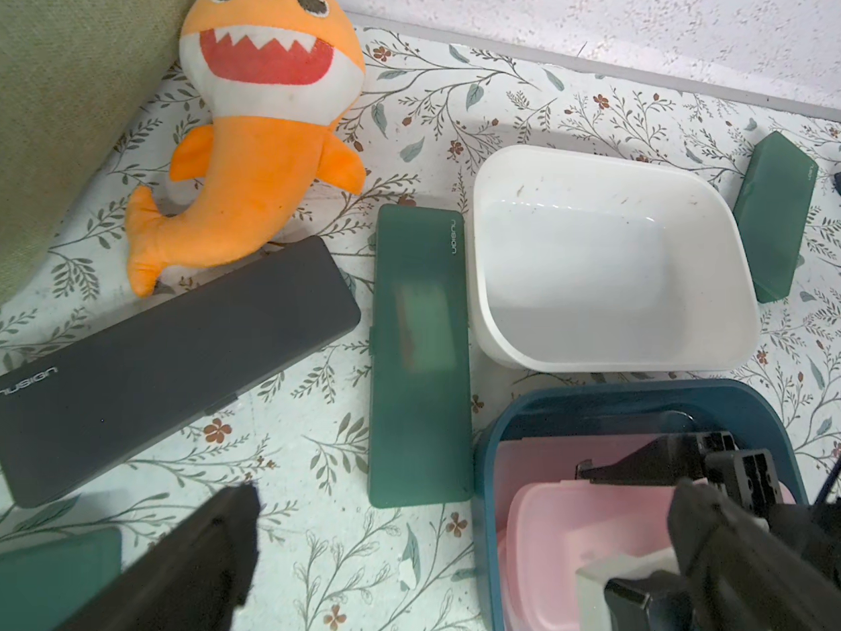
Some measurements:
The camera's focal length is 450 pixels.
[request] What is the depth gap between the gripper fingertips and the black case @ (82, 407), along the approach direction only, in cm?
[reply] 12.3
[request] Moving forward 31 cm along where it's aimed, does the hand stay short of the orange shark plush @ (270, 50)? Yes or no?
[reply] no
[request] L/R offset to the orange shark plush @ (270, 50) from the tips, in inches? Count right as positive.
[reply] -5.1
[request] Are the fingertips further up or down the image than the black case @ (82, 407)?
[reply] down
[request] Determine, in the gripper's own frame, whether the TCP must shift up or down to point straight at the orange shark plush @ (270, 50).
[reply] up
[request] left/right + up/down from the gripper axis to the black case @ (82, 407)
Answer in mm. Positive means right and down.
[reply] -217, 94
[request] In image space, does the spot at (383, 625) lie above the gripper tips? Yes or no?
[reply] no
